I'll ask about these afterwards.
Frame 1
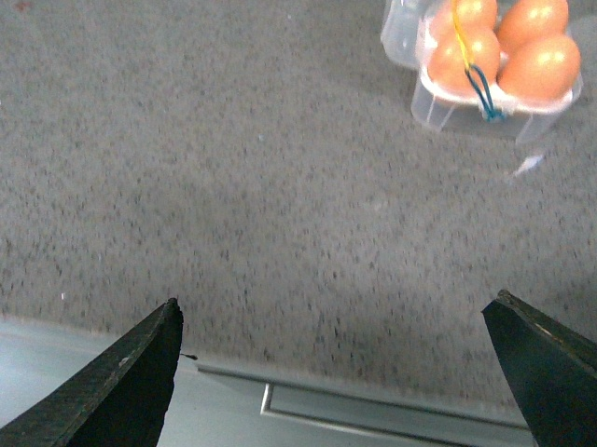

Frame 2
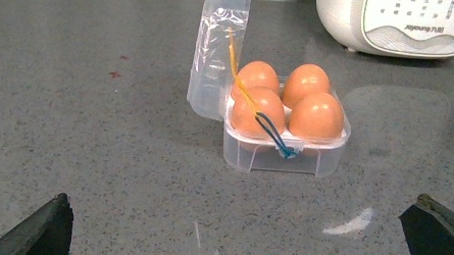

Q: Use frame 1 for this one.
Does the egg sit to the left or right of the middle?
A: right
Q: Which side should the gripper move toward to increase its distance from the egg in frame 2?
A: left
